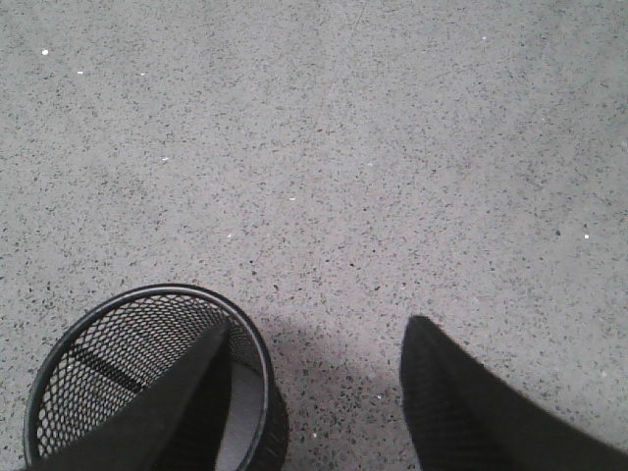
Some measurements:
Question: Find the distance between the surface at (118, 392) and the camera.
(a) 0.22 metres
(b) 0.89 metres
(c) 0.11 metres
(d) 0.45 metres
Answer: a

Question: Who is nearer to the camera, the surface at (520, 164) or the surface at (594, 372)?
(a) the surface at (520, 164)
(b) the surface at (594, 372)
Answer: b

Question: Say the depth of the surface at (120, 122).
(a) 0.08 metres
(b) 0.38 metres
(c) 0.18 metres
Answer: b

